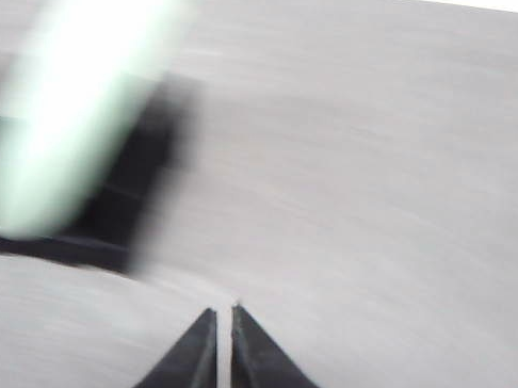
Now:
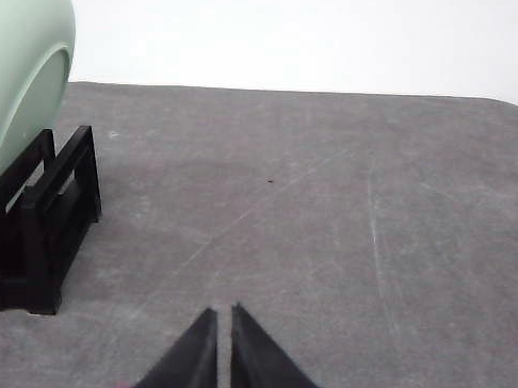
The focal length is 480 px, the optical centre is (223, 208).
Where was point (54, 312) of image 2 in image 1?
[136, 270]
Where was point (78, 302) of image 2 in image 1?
[157, 260]
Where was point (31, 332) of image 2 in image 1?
[115, 288]
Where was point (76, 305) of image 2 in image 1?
[155, 263]
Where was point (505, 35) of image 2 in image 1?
out of view
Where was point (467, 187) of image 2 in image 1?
out of view
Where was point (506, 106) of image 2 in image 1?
out of view
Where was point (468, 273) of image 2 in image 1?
out of view
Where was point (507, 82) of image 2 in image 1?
out of view
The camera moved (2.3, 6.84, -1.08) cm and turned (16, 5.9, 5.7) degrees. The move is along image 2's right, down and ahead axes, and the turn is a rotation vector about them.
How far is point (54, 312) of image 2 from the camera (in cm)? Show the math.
Same point in image 1: (136, 270)
Lens distortion: small
Corrected for the turn = (136, 270) rotated by (-16, -5.9, -5.7) degrees = (88, 431)
Disparity in y = 431 − 312 = 119 px
Pixels from centre = 431 − 208 = 223 px
Depth = (focal length × move down − pixels from centre × move ahead) ÷ disparity = (480 × 6.84 − 223 × (-1.08)) ÷ 119 = (3283.2 − (-240.84)) ÷ 119 = 3524.04 ÷ 119 = 29.6 cm
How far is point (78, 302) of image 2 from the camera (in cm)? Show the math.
Same point in image 1: (157, 260)
Lens distortion: small
Corrected for the turn = (157, 260) rotated by (-16, -5.9, -5.7) degrees = (112, 416)
Disparity in y = 416 − 302 = 114 px
Pixels from centre = 416 − 208 = 208 px
Depth = (focal length × move down − pixels from centre × move ahead) ÷ disparity = (480 × 6.84 − 208 × (-1.08)) ÷ 114 = (3283.2 − (-224.64)) ÷ 114 = 3507.84 ÷ 114 = 30.8 cm
